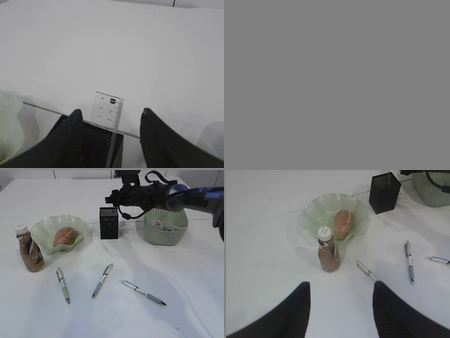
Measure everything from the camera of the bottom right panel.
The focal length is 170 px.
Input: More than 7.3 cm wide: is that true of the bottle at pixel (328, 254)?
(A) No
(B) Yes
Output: A
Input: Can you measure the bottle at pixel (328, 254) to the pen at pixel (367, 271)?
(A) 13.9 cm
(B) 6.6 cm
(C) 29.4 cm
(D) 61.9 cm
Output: A
